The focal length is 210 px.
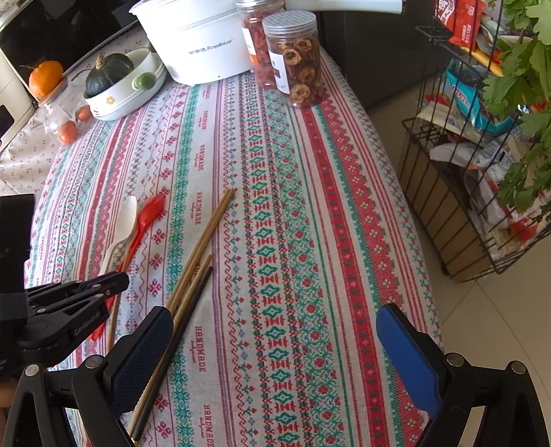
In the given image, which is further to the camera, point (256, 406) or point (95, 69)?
point (95, 69)

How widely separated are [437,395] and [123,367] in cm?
9.6

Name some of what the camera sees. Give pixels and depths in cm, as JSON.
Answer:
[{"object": "white cooker", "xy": [199, 41], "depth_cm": 27.3}, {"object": "pumpkin bowl", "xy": [120, 83], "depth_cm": 30.8}]

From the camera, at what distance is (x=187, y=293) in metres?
0.220

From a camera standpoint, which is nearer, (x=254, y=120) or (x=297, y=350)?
(x=297, y=350)

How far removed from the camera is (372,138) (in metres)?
0.263

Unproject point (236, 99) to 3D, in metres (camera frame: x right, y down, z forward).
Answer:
(-0.059, -0.192, 0.332)

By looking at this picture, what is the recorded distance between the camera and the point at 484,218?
0.283 m

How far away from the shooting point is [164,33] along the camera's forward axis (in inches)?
10.12

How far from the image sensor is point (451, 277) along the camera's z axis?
1.394 feet

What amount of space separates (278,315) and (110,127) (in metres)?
0.451

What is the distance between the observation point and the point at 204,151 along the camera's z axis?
29.8cm

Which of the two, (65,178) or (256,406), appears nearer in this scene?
(256,406)

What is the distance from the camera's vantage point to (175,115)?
0.343m

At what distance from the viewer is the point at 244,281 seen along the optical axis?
8.66 inches

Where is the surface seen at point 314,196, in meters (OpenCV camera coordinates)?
(0.037, -0.034, 0.243)

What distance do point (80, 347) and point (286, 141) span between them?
1.157 feet
